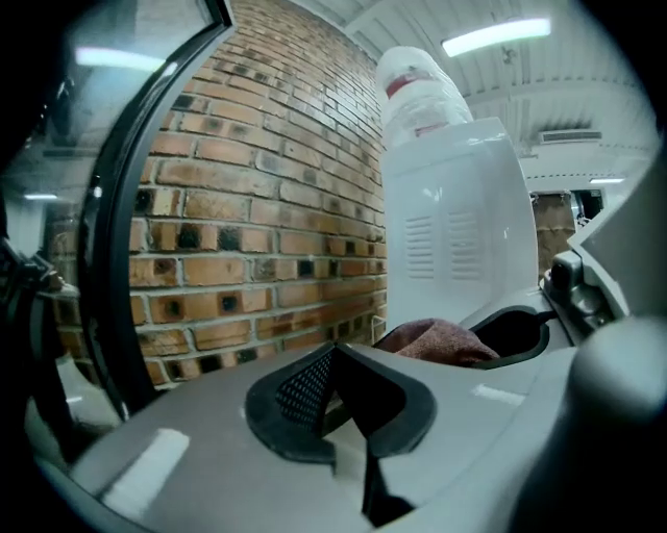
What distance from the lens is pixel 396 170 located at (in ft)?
0.956

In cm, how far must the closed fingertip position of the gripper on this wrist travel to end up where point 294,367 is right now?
4.8

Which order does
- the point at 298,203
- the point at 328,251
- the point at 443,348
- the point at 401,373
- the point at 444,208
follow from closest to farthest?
the point at 401,373, the point at 443,348, the point at 444,208, the point at 298,203, the point at 328,251

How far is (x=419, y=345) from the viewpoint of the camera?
0.096 metres

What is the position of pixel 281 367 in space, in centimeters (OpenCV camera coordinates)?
(-2.5, 5.2, 7.0)

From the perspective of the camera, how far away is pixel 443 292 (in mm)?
241

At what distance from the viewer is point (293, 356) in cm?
8.3

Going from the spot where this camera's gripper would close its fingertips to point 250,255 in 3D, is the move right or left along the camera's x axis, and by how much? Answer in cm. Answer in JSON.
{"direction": "left", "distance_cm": 16.7}

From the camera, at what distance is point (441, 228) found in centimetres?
24.0

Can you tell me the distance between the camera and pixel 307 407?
70 mm

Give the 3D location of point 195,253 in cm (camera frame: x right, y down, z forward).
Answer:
(-23.6, -2.1, 22.1)

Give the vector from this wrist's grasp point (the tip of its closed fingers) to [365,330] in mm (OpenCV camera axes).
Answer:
(107, 173, 406)

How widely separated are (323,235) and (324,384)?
0.352 meters

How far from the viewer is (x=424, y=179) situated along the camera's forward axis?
0.829 feet

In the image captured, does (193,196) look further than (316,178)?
No

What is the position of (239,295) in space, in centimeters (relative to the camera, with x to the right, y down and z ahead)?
(-17.7, 5.6, 27.1)

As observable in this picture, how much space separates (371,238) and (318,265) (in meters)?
0.247

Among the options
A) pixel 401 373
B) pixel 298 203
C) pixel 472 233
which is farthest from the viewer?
pixel 298 203

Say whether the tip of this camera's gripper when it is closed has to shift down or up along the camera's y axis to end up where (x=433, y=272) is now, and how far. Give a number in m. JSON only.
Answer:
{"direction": "up", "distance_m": 0.041}

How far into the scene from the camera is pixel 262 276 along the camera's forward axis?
11.85 inches

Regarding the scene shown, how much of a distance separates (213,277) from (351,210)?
40.8 cm

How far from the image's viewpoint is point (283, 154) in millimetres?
323

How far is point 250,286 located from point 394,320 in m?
0.301

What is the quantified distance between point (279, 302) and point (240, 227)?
0.174 m

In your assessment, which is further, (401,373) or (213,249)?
(213,249)

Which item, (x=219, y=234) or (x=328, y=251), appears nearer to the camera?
(x=219, y=234)

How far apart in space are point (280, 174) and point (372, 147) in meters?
0.487
